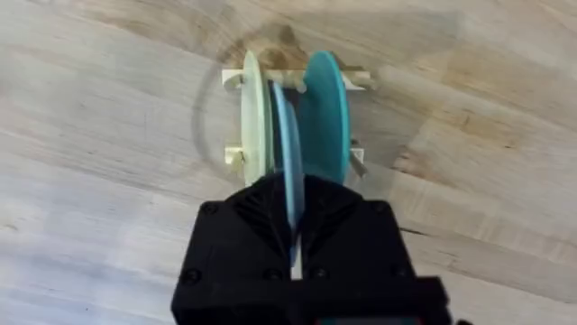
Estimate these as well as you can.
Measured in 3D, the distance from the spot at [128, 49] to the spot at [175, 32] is 0.043 m.
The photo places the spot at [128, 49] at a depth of 0.278 m.
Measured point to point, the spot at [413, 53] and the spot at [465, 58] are 0.049 m apart.
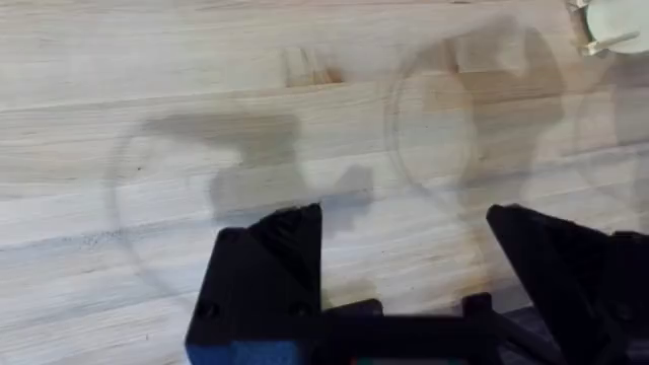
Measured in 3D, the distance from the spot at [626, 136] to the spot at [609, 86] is 0.085 m.
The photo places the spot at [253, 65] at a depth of 0.433 m.
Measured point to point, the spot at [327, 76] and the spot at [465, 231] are 0.292 m apart.
